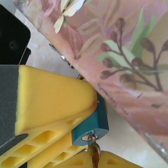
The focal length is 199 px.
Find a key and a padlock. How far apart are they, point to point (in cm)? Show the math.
Key: pixel (94, 152), depth ≈ 8.8 cm
Padlock: pixel (90, 127), depth ≈ 9.6 cm
Gap across the image ≈ 1.0 cm
Depth gap = 9.6 - 8.8 = 0.8 cm
Total distance = √(gap across the image² + depth gap²) = √(1.0² + 0.8²) = 1.3 cm
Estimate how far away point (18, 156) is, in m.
0.092
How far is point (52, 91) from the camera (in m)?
0.090
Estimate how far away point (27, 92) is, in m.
0.086
